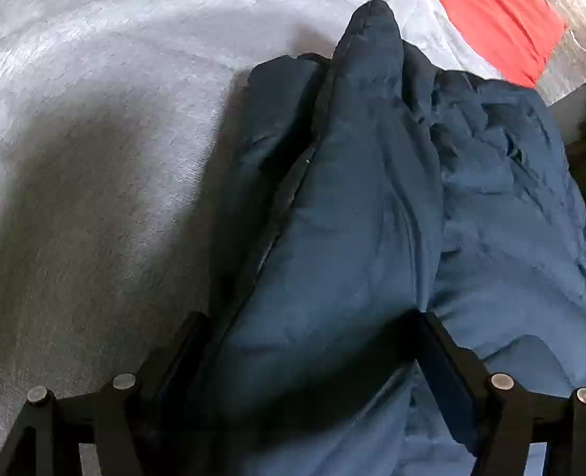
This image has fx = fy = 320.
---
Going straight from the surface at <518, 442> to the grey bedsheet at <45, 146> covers 20.1 centimetres.
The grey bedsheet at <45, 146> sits 11.7 centimetres from the camera.
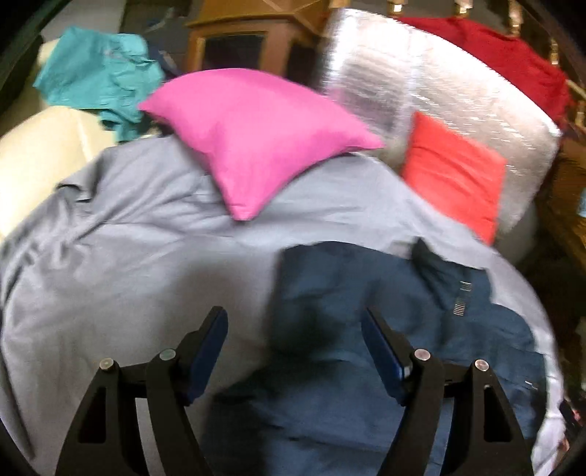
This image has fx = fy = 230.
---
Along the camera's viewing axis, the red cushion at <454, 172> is 54.5 centimetres out.
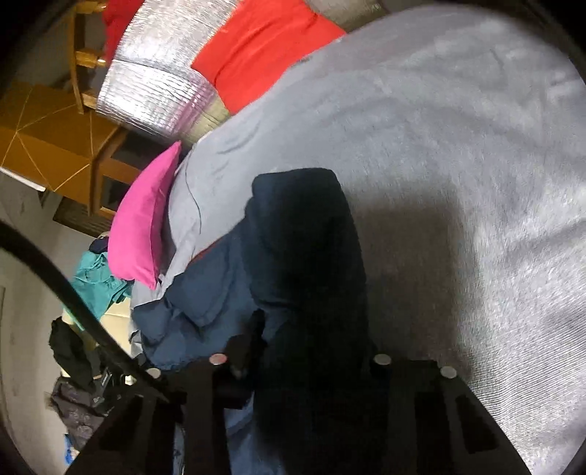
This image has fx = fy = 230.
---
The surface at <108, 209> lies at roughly 84.0 centimetres from the camera.
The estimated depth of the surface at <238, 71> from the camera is 43.5 centimetres.
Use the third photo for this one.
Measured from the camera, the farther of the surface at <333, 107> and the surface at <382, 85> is the surface at <333, 107>.
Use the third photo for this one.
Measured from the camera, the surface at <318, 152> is 19.9 centimetres away.
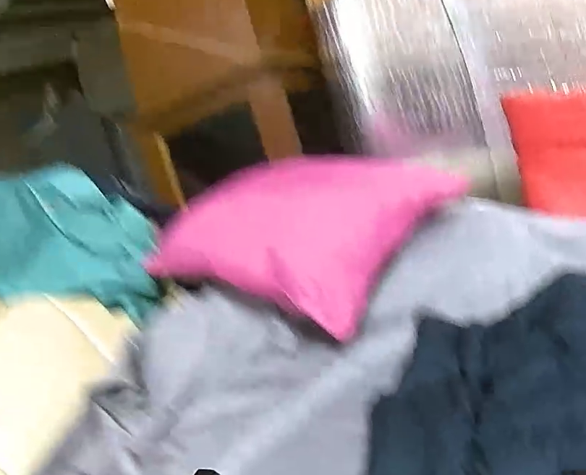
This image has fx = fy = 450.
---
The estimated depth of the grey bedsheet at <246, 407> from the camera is 49.4 centimetres.
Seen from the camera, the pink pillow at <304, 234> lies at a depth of 57.7 centimetres.
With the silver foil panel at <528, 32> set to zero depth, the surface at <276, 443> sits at -43.1 centimetres.
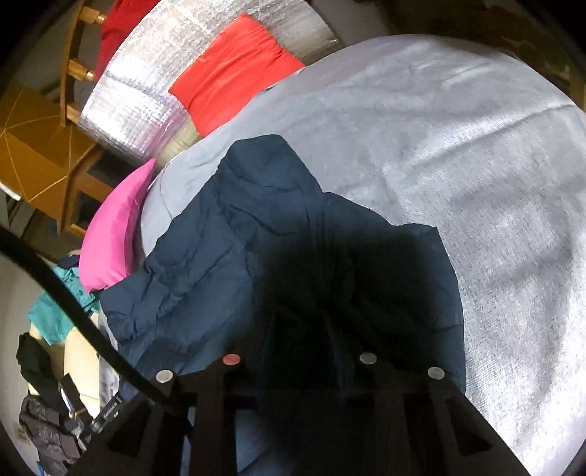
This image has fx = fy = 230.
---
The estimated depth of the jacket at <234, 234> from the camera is 19.5 centimetres.
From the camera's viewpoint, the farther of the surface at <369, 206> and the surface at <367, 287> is the surface at <369, 206>.
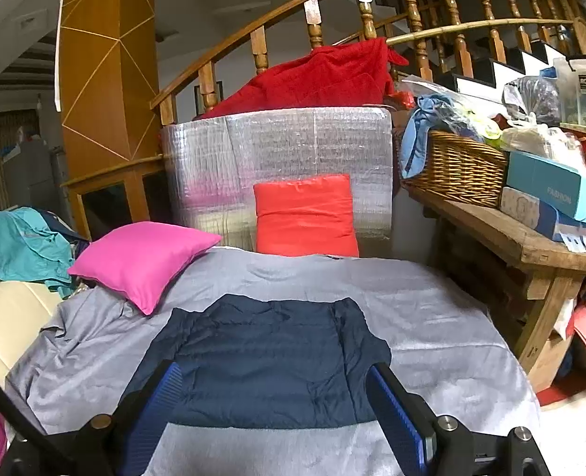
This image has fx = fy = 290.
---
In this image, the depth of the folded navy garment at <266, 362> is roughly 45.4 centimetres.
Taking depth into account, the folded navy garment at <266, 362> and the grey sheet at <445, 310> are 50.3 centimetres apart.
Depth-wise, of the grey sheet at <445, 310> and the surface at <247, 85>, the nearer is the grey sheet at <445, 310>.
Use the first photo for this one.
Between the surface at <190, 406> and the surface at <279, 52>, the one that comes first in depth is the surface at <190, 406>.
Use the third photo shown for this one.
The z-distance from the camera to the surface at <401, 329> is 10.7 centimetres.
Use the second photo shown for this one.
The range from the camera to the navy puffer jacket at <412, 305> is 21.2 centimetres.
